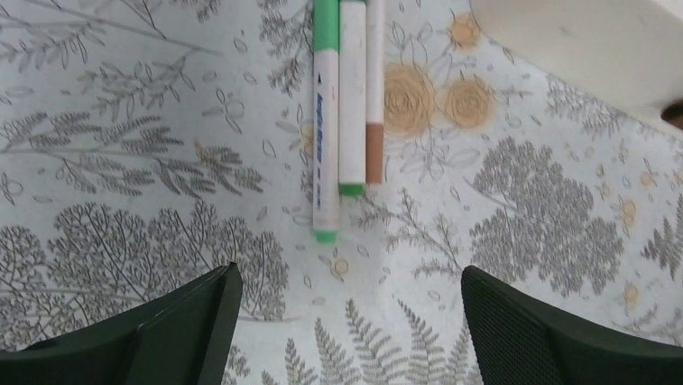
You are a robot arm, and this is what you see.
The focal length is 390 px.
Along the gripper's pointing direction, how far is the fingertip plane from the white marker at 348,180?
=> 5.5 centimeters.
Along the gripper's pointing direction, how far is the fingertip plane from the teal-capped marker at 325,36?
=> 10.1 centimeters.
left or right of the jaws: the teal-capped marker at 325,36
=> Left.
